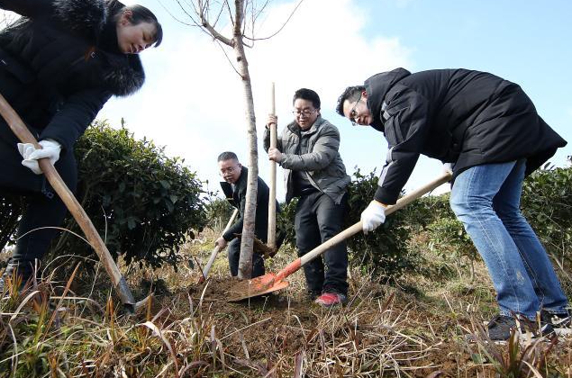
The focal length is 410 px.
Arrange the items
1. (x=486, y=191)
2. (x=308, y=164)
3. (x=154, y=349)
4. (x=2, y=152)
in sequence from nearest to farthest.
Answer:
(x=154, y=349), (x=2, y=152), (x=486, y=191), (x=308, y=164)

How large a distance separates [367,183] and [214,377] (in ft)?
10.7

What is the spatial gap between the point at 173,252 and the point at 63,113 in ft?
7.25

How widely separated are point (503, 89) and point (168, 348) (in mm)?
2407

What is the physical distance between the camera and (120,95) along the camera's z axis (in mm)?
2646

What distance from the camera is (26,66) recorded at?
2304 mm

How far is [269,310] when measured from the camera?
2926 mm

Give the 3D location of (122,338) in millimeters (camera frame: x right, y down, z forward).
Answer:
(-655, 593, 1633)

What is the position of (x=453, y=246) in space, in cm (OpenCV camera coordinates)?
(312, 104, 801)

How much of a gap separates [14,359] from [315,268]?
2737mm

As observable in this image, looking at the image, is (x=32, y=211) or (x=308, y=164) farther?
(x=308, y=164)

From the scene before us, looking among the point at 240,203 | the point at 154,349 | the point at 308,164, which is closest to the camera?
the point at 154,349

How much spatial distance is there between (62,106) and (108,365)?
1.71 metres

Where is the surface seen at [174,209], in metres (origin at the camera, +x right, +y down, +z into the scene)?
(-1.10, 0.19, 3.93)

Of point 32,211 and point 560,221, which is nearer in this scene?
point 32,211

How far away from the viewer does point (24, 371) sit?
59.3 inches

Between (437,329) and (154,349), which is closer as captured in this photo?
(154,349)

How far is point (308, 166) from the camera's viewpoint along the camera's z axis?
3.86 metres

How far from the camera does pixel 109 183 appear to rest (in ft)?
12.0

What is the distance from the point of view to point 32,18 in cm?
233

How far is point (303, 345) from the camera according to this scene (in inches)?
74.4

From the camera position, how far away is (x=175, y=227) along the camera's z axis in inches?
159

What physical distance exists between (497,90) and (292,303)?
2069 millimetres
